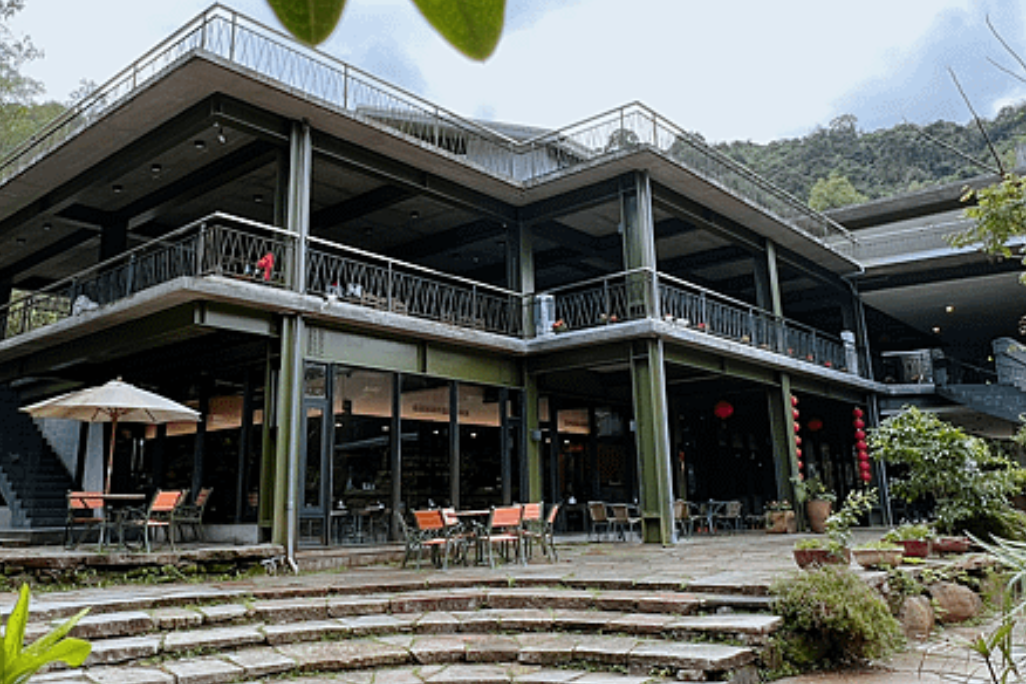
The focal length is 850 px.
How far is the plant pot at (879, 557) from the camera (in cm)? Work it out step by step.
Endpoints: (851, 558), (903, 558)
True size ~ 36.1 cm
Size in pixels = 903 - 851 = 52 px
Distance = focal length * true size / size in pixels = 850 * 36.1 / 52 = 590.1 cm
